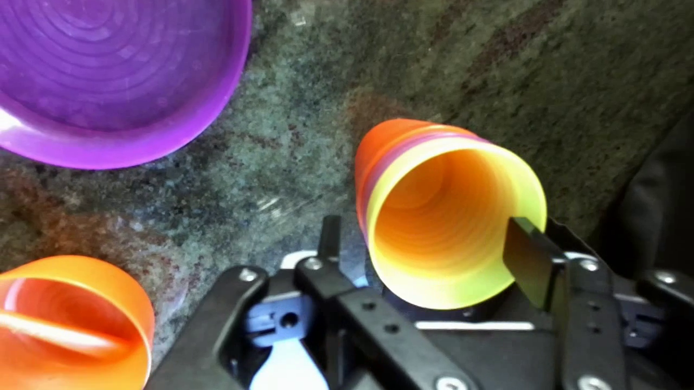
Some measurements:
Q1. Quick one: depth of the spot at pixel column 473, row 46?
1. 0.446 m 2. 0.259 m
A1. 2

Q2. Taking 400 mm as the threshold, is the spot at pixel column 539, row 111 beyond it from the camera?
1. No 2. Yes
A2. 1

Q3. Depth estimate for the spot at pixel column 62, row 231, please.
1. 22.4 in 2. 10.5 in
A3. 2

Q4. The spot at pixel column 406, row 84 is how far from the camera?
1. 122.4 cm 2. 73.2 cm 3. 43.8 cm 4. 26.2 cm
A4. 4

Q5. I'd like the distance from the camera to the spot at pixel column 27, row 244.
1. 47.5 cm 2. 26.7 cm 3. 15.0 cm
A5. 2

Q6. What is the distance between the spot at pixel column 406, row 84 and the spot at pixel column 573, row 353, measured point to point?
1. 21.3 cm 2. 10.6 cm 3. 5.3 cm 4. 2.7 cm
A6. 1

